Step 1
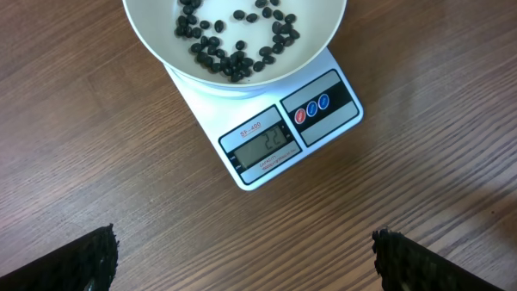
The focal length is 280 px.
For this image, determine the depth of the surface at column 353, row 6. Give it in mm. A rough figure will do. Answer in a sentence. The surface at column 353, row 6 sits 319 millimeters from the camera.
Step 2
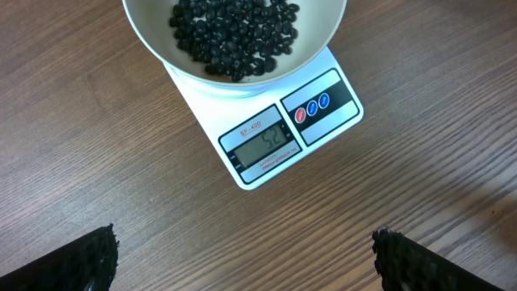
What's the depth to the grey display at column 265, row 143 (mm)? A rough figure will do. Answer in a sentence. Along the camera's viewing axis, the grey display at column 265, row 143 is 279 millimeters out.
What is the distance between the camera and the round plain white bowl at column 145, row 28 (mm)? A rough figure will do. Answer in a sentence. The range from the camera to the round plain white bowl at column 145, row 28 is 209 millimeters.
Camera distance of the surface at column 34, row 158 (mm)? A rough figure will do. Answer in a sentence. Along the camera's viewing axis, the surface at column 34, row 158 is 279 millimeters out.
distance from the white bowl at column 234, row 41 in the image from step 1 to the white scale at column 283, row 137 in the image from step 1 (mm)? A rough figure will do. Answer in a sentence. In the real scene, the white bowl at column 234, row 41 in the image from step 1 and the white scale at column 283, row 137 in the image from step 1 are separated by 104 millimeters, point to point.
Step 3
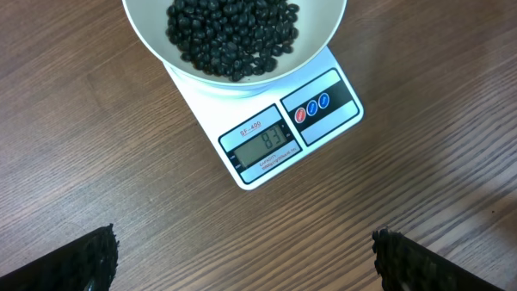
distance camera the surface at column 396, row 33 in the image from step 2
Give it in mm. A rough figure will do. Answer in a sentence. The camera is separated from the surface at column 396, row 33 in the image from step 2 by 319 millimeters.
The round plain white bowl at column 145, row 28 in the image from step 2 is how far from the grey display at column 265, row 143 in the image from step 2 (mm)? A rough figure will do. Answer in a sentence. The distance from the grey display at column 265, row 143 in the image from step 2 to the round plain white bowl at column 145, row 28 in the image from step 2 is 145 millimeters.
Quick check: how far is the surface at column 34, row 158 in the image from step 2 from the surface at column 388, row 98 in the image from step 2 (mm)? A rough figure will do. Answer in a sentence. As the crow flies, the surface at column 34, row 158 in the image from step 2 to the surface at column 388, row 98 in the image from step 2 is 381 millimeters.
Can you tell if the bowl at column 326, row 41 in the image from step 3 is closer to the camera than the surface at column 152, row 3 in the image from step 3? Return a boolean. True
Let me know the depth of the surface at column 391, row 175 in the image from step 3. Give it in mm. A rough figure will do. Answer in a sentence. Relative to the camera, the surface at column 391, row 175 in the image from step 3 sits at a depth of 306 millimeters.
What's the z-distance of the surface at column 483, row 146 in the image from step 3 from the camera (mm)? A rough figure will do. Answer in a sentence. The surface at column 483, row 146 in the image from step 3 appears at a camera distance of 317 millimeters.
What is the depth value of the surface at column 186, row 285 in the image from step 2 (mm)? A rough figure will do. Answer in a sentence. The surface at column 186, row 285 in the image from step 2 is at a depth of 281 millimeters.
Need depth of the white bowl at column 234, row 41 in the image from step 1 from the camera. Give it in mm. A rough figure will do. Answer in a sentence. The camera sees the white bowl at column 234, row 41 in the image from step 1 at a depth of 265 millimeters.
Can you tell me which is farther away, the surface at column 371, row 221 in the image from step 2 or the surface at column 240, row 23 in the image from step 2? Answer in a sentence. Of the surface at column 371, row 221 in the image from step 2 and the surface at column 240, row 23 in the image from step 2, the more remote from the camera is the surface at column 371, row 221 in the image from step 2.
